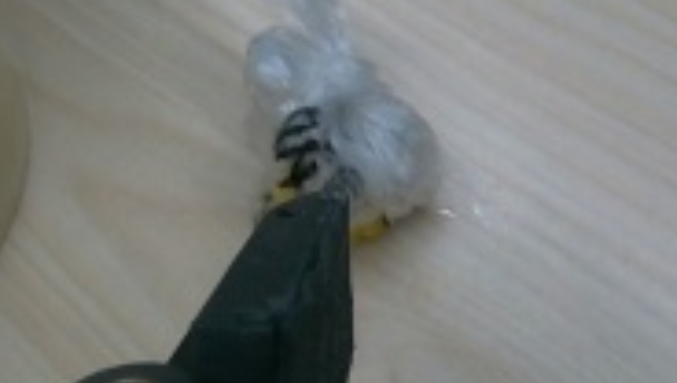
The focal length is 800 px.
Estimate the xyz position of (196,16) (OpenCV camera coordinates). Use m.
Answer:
(-0.038, -0.048, 0.229)

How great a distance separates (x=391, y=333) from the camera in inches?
6.97

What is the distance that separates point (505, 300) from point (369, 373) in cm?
3.4

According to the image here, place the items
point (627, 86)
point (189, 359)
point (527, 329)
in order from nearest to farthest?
1. point (189, 359)
2. point (527, 329)
3. point (627, 86)

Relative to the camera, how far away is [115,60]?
0.735 ft

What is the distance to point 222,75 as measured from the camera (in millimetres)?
218

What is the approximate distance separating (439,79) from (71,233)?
0.097m

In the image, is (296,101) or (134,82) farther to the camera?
(134,82)

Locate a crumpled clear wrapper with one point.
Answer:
[340, 123]

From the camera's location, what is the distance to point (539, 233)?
0.185m

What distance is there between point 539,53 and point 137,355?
125 mm

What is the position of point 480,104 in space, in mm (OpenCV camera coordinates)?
(37, -22, 205)

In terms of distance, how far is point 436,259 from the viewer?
0.606ft

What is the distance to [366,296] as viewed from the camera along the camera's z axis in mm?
182

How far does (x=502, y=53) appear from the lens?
0.213 metres

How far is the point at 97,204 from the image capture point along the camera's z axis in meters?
0.202

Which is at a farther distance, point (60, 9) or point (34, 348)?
point (60, 9)

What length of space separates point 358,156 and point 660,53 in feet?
0.312
